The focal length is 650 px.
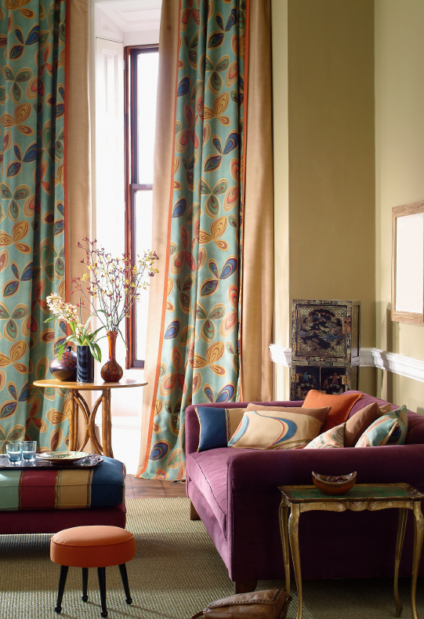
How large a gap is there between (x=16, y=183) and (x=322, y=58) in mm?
2542

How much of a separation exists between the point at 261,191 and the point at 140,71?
1986mm

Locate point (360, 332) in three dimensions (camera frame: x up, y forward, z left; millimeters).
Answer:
(-150, 4271, -977)

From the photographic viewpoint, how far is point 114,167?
5.76m

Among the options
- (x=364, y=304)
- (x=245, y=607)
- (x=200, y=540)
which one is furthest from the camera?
(x=364, y=304)

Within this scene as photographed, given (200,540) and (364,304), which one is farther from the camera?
(364,304)

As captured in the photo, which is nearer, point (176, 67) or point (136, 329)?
point (176, 67)

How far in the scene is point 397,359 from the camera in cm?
390

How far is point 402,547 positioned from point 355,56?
3217 millimetres

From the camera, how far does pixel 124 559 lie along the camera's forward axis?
2606 millimetres

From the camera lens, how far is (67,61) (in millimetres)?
5187

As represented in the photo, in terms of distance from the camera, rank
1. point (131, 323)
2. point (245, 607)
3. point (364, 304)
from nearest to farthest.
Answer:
1. point (245, 607)
2. point (364, 304)
3. point (131, 323)

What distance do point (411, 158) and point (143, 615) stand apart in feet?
9.16

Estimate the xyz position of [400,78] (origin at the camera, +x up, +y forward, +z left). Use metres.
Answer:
(1.39, 3.91, -1.14)

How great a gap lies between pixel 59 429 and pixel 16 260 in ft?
4.58

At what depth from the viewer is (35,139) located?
5.16m

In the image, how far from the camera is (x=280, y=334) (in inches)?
182

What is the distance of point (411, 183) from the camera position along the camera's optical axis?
3768 millimetres

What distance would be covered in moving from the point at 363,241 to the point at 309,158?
68cm

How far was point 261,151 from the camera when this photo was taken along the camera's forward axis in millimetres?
4885

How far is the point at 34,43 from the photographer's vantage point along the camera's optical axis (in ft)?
17.0

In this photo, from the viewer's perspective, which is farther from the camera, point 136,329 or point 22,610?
point 136,329

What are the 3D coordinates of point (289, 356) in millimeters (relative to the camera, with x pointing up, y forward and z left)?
(-317, 4354, -522)
